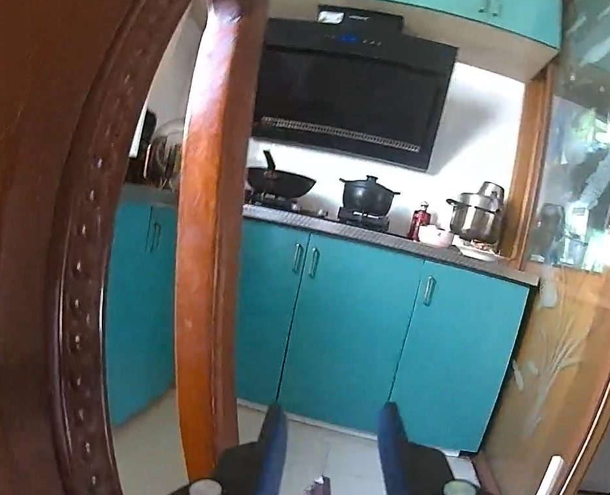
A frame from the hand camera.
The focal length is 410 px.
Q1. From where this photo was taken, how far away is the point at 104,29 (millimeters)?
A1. 131 millimeters

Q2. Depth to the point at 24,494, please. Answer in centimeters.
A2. 9.7 centimeters

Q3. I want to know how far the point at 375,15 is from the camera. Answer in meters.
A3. 1.599 meters

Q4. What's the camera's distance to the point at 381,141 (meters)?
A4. 1.796 meters

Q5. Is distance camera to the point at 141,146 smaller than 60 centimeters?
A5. No

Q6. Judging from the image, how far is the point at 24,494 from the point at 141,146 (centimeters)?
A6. 126.7 centimeters

